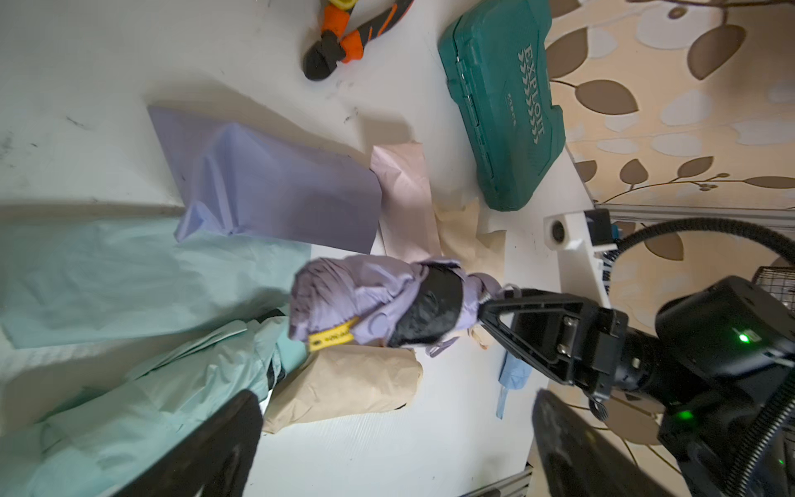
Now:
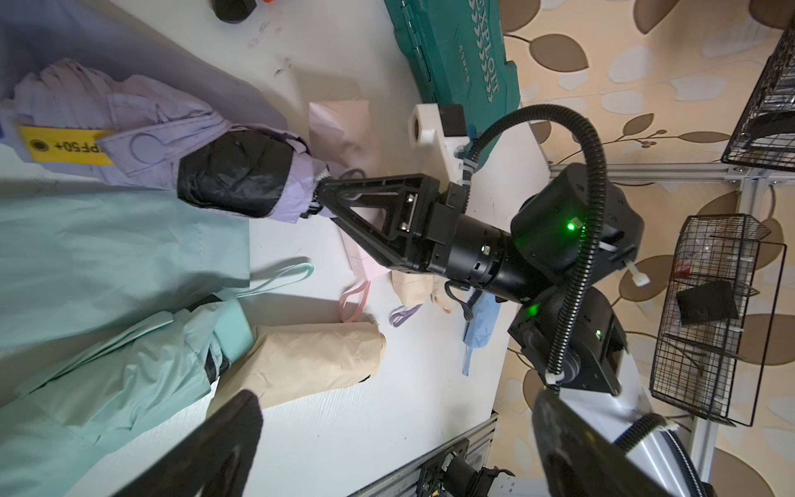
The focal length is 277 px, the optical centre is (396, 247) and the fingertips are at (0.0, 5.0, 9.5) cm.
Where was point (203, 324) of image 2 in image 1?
[270, 335]
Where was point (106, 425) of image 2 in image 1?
[189, 416]
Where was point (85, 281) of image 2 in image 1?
[186, 288]
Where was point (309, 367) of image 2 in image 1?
[353, 387]
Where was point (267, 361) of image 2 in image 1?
[317, 376]
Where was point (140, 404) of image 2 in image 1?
[216, 401]
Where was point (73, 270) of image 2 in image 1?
[179, 278]
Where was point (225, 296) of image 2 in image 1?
[287, 311]
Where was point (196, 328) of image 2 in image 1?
[264, 338]
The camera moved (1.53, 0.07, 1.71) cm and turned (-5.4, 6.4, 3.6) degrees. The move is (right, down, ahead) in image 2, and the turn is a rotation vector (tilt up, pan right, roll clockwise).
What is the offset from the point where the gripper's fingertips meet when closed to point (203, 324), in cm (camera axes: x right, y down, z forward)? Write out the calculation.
In image 1: (270, 335)
Lens distortion: small
Without the rotation = (270, 335) rotated by (5.4, -6.4, -3.6) degrees = (240, 320)
Disparity in x = 240 - 203 = 37 px
Pixels from centre = 240 - 396 = -156 px
Depth = (focal length * move right - pixels from centre * move ahead) / disparity = (277 * 1.53 - (-156) * 1.71) / 37 = (423.81 - (-266.76)) / 37 = 690.57 / 37 = 18.7 cm
Right of the camera ~ -13.1 cm
Down from the camera ~ 4.8 cm
Offset = (right, down, depth) - fingertips = (-13.1, 4.8, 18.7) - (0.0, 5.0, 9.5) = (-13.1, -0.2, 9.2) cm
Between the fingers? no
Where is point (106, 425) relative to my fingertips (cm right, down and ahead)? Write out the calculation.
In image 1: (189, 416)
Lens distortion: small
Without the rotation = (189, 416) rotated by (5.4, -6.4, -3.6) degrees = (161, 409)
Disparity in x = 161 - 106 = 55 px
Pixels from centre = 161 - 396 = -235 px
Depth = (focal length * move right - pixels from centre * move ahead) / disparity = (277 * 1.53 - (-235) * 1.71) / 55 = (423.81 - (-401.85)) / 55 = 825.66 / 55 = 15.0 cm
Right of the camera ~ -15.8 cm
Down from the camera ~ 9.0 cm
Offset = (right, down, depth) - fingertips = (-15.8, 9.0, 15.0) - (0.0, 5.0, 9.5) = (-15.8, 4.0, 5.5) cm
Between the fingers? no
